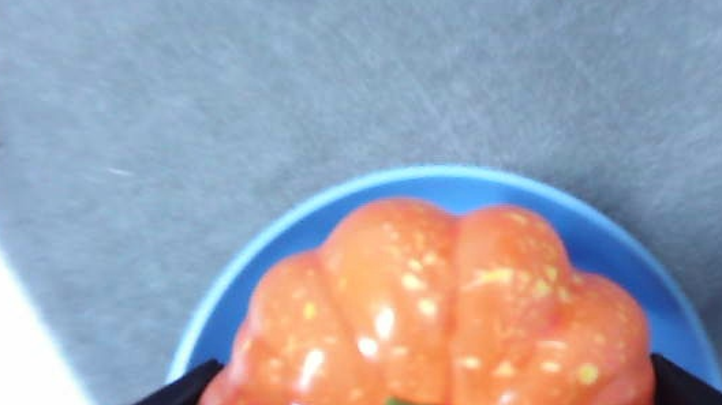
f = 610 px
(1) If this photo were rotated 90 degrees counterclockwise, would the blue bowl @ <601, 246> end up nearer the top or bottom?
Solution: top
(2) For someone facing the lens head-on, which arm, right or left, could reach the blue bowl @ <601, 246> without crossing their body?
Solution: left
